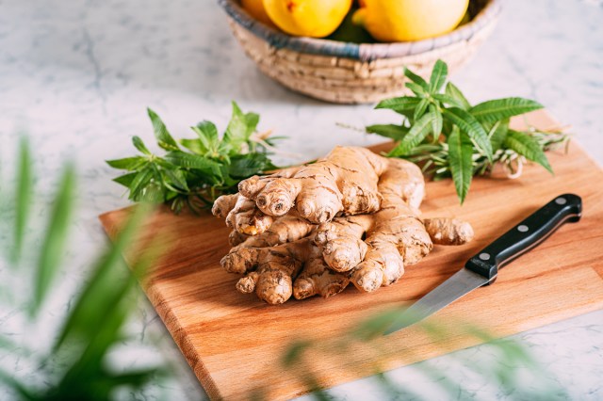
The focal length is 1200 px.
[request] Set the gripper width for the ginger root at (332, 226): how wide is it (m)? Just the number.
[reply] 0.096
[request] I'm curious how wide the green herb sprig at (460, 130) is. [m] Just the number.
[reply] 0.110
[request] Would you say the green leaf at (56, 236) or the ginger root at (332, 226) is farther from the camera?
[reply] ginger root
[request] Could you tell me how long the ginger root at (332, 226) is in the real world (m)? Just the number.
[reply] 0.170
